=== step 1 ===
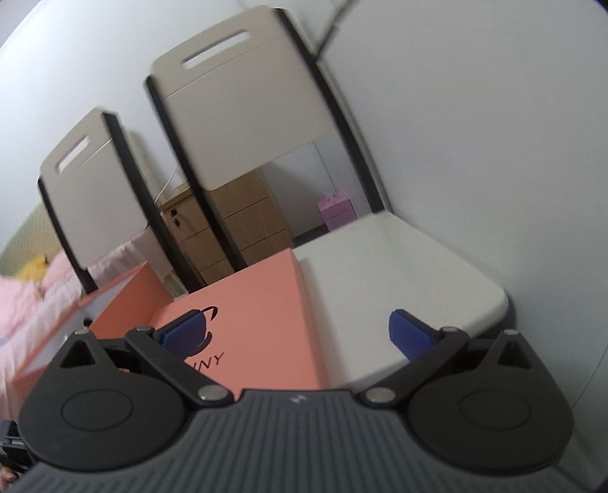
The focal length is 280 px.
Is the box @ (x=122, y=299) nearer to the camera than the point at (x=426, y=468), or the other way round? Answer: The point at (x=426, y=468) sits closer.
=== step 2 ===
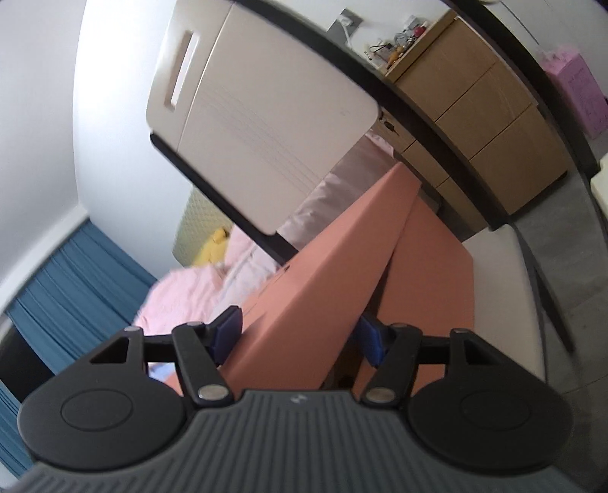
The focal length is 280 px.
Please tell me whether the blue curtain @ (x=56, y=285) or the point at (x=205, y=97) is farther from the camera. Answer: It's the blue curtain @ (x=56, y=285).
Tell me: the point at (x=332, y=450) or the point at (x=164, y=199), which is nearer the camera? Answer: The point at (x=332, y=450) is closest.
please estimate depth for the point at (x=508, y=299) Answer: Approximately 197 millimeters.
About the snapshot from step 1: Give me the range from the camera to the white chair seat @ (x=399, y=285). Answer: Roughly 321 millimeters.
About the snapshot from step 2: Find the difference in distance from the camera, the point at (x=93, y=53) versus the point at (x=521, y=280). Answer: Around 1077 millimeters deeper.
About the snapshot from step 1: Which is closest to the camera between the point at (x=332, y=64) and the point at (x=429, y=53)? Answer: The point at (x=429, y=53) is nearer.
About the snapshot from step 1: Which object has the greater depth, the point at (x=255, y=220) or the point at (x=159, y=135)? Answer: the point at (x=159, y=135)
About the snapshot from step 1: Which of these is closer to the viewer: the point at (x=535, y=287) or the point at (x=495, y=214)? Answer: It looks like the point at (x=535, y=287) is nearer.
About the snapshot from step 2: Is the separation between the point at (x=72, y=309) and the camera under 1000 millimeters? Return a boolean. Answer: False
